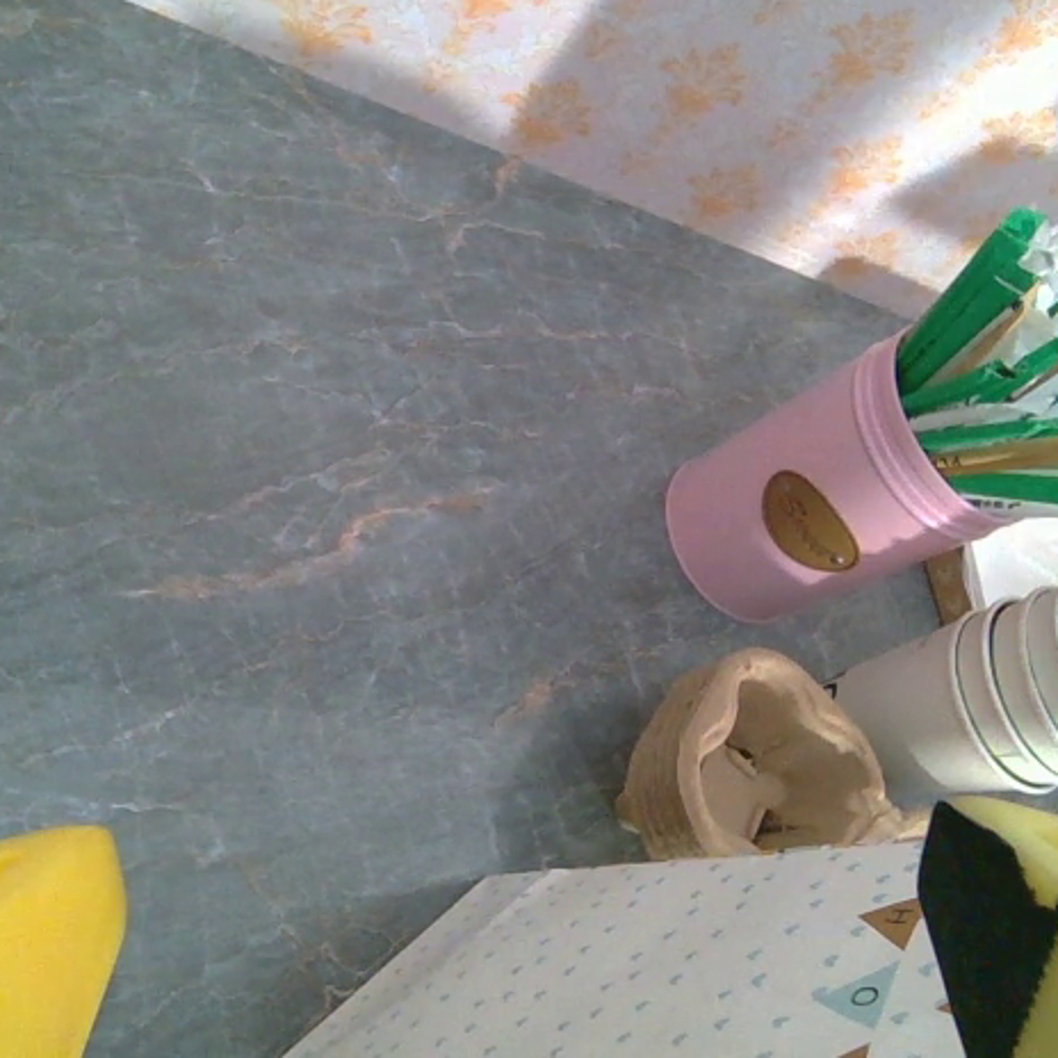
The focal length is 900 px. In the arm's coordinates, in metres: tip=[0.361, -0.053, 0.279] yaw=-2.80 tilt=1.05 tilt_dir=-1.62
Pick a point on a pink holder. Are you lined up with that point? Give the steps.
Pink holder: pixel (828, 475)
Spot straight below the gripper: (89, 938)
Gap right in the image ≈ 0.263 m
Gap up in the image ≈ 0.194 m
Image right, in the arm's axes = (cos(yaw), sin(yaw)) = (cos(-2.80), sin(-2.80)) = (-0.942, -0.335)
Image up, in the arm's axes = (-sin(yaw), cos(yaw)) = (0.335, -0.942)
Move = gap right × image right + gap up × image up = 0.263 × (-0.942, -0.335) + 0.194 × (0.335, -0.942) = (-0.183, -0.271) m
Goal = tip + move = (0.361, -0.053) + (-0.183, -0.271) = (0.178, -0.324) m
Length of the move = √((-0.183)² + (-0.271)²) = 0.327 m
Lined up (within 0.02 m)? 0.327 ≥ 0.02, so no
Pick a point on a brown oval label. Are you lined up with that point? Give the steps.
Brown oval label: pixel (803, 523)
Spot straight below the gripper: (89, 938)
Gap right in the image ≈ 0.273 m
Gap up in the image ≈ 0.183 m
Image right, in the arm's axes = (cos(yaw), sin(yaw)) = (cos(-2.80), sin(-2.80)) = (-0.942, -0.335)
Image up, in the arm's axes = (-sin(yaw), cos(yaw)) = (0.335, -0.942)
Move = gap right × image right + gap up × image up = 0.273 × (-0.942, -0.335) + 0.183 × (0.335, -0.942) = (-0.196, -0.264) m
Goal = tip + move = (0.361, -0.053) + (-0.196, -0.264) = (0.165, -0.317) m
Length of the move = √((-0.196)² + (-0.264)²) = 0.329 m
Lined up (within 0.02 m)? 0.329 ≥ 0.02, so no
